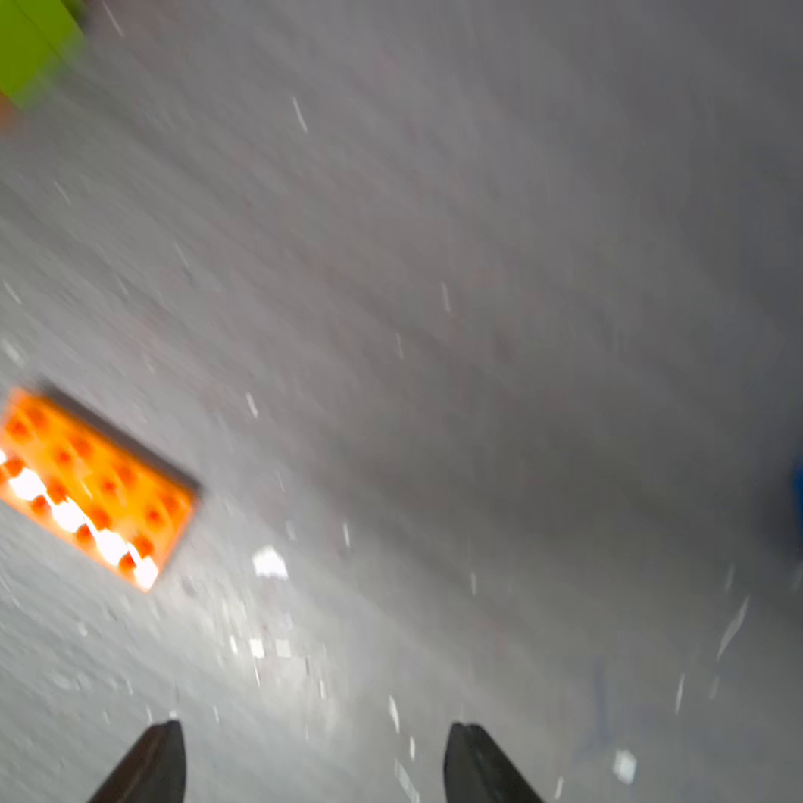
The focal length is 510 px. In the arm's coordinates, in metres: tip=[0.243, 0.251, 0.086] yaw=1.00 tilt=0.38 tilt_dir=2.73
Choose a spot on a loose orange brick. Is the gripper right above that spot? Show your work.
Loose orange brick: pixel (87, 486)
Going straight down, the gripper lands at: (349, 600)
Error right in the image ~ -0.082 m
Error up in the image ~ 0.035 m
Image right, in the arm's axes = (cos(yaw), sin(yaw)) = (cos(1.00), sin(1.00)) = (0.540, 0.841)
Image up, in the arm's axes = (-sin(yaw), cos(yaw)) = (-0.841, 0.540)
Move = error right * image right + error up * image up = -0.082 * (0.540, 0.841) + 0.035 * (-0.841, 0.540) = (-0.074, -0.050) m
New position = tip + move = (0.243, 0.251) + (-0.074, -0.050) = (0.169, 0.201) m
Length of the move = sqrt((-0.074)**2 + (-0.050)**2) = 0.089 m
Lined up (within 0.02 m)? 0.089 >= 0.02, so no
